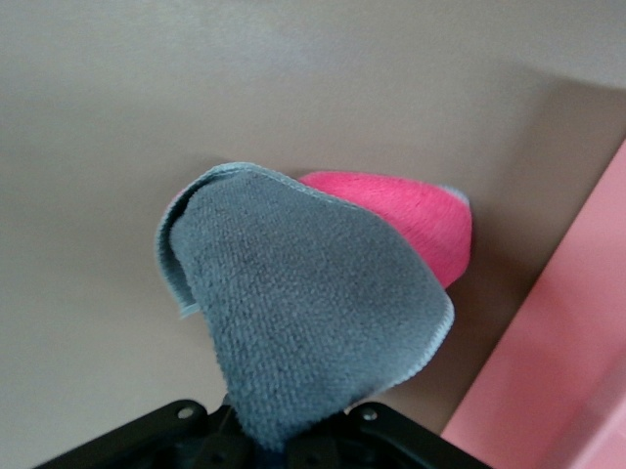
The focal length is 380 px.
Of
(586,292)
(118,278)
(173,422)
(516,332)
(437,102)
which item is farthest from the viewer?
(118,278)

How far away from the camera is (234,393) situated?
105 millimetres

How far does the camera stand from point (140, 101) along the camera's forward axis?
8.86 inches

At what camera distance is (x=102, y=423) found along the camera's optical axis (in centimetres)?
29.8

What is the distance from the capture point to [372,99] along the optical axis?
21.6 cm

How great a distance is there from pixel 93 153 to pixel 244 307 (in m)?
0.181

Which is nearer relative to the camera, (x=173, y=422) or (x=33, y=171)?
(x=173, y=422)

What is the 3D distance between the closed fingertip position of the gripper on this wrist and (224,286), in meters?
0.060

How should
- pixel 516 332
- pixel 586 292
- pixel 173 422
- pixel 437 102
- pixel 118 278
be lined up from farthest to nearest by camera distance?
pixel 118 278
pixel 516 332
pixel 437 102
pixel 586 292
pixel 173 422

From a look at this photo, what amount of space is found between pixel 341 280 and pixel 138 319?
19.7 centimetres

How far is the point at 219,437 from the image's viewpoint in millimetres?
94

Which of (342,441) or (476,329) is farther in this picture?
(476,329)

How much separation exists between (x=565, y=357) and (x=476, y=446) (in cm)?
8.2

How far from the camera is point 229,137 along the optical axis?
0.746ft

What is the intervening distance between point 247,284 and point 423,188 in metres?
0.134

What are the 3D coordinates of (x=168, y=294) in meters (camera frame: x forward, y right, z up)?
(0.260, -0.101, -0.040)

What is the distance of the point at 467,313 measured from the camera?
248 millimetres

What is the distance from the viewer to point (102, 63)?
22.0 cm

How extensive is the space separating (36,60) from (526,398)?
33.8cm

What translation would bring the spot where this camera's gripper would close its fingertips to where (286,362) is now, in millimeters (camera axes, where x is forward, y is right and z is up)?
(-55, 2, 23)

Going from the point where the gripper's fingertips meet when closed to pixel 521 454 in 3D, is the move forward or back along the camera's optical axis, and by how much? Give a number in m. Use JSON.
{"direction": "forward", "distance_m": 0.022}

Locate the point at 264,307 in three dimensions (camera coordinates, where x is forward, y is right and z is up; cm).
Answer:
(12.0, -1.6, -2.3)

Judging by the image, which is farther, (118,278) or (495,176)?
(118,278)

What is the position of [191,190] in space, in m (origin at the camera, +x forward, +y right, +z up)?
(0.189, -0.062, 0.023)

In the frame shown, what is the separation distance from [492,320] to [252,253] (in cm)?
18.5

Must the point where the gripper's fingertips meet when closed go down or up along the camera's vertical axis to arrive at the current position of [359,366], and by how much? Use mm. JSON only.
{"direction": "up", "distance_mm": 20}

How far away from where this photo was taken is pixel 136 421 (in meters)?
0.106
